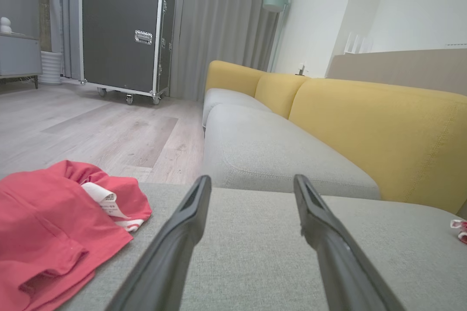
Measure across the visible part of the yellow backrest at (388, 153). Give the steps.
True span ≈ 42.4 cm
Edges: (381, 195), (402, 86)
Apparent span = sqrt((402 - 381)^2 + (195 - 86)^2) = 111 px
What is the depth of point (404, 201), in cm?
69.6
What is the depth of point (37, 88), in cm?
202.2
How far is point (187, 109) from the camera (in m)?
2.636
